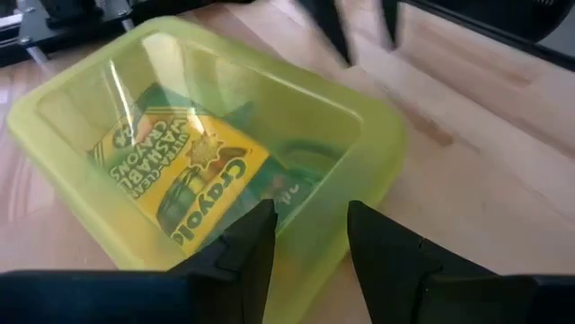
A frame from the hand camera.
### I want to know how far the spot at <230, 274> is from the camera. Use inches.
2.2 inches or so.

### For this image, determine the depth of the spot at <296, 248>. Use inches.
Around 4.5 inches.

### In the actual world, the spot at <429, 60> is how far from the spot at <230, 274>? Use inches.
About 11.0 inches.

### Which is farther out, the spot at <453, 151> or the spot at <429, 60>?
The spot at <429, 60> is more distant.

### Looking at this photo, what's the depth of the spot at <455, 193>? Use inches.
Its depth is about 6.8 inches.

